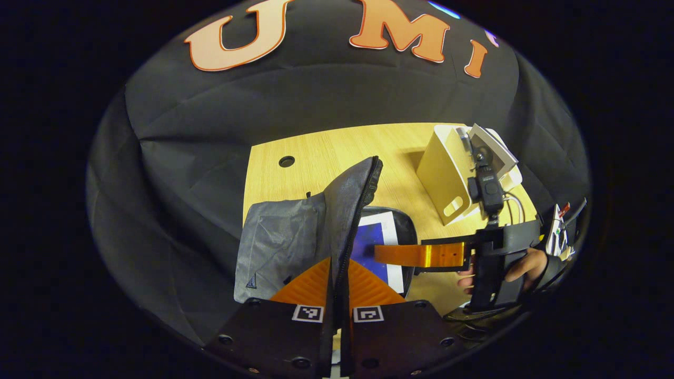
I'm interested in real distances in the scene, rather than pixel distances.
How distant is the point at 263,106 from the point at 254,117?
0.056 meters

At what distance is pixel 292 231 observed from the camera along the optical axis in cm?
35.8

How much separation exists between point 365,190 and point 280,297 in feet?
0.344

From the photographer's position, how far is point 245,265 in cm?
29.5

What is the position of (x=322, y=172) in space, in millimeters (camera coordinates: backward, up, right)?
(-500, 68, -43)

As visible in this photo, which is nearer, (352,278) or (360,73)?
(352,278)

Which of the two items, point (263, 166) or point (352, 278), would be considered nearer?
point (352, 278)

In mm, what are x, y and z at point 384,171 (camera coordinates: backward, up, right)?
(-504, 75, 149)

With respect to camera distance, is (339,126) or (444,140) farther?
(339,126)

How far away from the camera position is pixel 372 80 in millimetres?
433

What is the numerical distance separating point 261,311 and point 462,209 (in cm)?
41.5

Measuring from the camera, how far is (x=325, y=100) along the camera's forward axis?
0.472 meters

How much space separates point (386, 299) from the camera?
0.075 metres

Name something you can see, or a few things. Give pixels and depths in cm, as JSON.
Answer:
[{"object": "schoolbag", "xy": [295, 231], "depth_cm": 35.9}]

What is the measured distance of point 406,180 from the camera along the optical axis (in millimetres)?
485

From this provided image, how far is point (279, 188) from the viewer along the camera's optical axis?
0.467m

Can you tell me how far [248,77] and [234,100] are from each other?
97mm

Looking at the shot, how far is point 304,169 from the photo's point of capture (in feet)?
1.664
